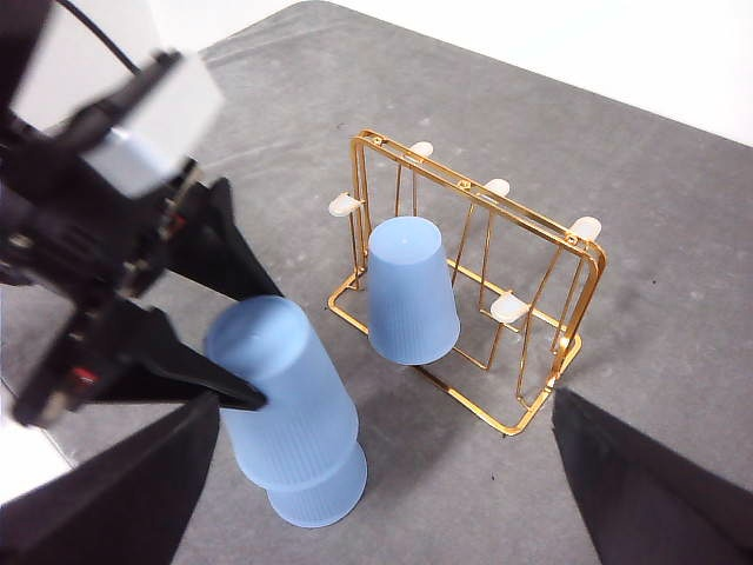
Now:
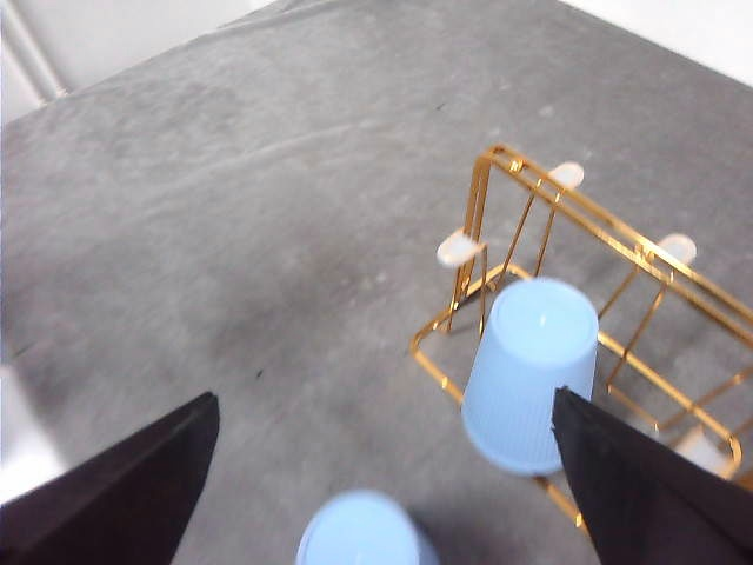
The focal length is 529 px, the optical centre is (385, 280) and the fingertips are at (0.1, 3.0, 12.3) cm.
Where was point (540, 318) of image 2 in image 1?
[402, 239]
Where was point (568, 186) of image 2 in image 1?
[422, 155]
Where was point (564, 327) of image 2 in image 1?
[417, 240]
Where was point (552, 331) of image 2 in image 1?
[410, 244]
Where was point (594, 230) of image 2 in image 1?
[435, 176]
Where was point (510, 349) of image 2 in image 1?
[382, 258]
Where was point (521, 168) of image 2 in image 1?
[383, 143]
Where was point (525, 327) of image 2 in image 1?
[392, 245]
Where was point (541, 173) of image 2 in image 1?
[402, 148]
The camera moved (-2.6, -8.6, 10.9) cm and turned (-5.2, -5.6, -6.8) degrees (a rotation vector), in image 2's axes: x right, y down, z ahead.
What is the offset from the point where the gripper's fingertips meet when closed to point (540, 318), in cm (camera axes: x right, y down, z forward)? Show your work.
In image 1: (402, 239)
Lens distortion: small
With the camera's turn undone = (402, 239) rotated by (5.2, 5.6, 6.8) degrees = (462, 195)
Parallax in y = 195 - 318 = -123 px
Pixels from centre = 195 - 280 = -85 px
Depth = (focal length · move down - pixels from centre · move ahead) / parallax = (529 · (-8.6) - (-85) · 10.9) / (-123) = (-4549.4 - (-926.5)) / (-123) = -3622.9 / (-123) = 29.5 cm
Right of the camera = (x - centre x) · depth / focal length = (540 - 385) · 29.5 / 529 = 8.6 cm
Down from the camera = (y - centre y) · depth / focal length = (318 - 280) · 29.5 / 529 = 2.1 cm
Offset = (right, down, depth) - fingertips = (8.6, 2.1, 29.5) - (0.1, 3.0, 12.3) = (8.5, -0.9, 17.2) cm
Between the fingers? no
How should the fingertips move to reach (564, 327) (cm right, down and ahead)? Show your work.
In image 1: (417, 240)
Lens distortion: small
With the camera's turn undone = (417, 240) rotated by (5.2, 5.6, 6.8) degrees = (477, 198)
Parallax in y = 198 - 327 = -129 px
Pixels from centre = 198 - 280 = -82 px
Depth = (focal length · move down - pixels from centre · move ahead) / parallax = (529 · (-8.6) - (-82) · 10.9) / (-129) = (-4549.4 - (-893.8)) / (-129) = -3655.6 / (-129) = 28.3 cm
Right of the camera = (x - centre x) · depth / focal length = (564 - 385) · 28.3 / 529 = 9.6 cm
Down from the camera = (y - centre y) · depth / focal length = (327 - 280) · 28.3 / 529 = 2.5 cm
Offset = (right, down, depth) - fingertips = (9.6, 2.5, 28.3) - (0.1, 3.0, 12.3) = (9.5, -0.5, 16.0) cm
Between the fingers? no
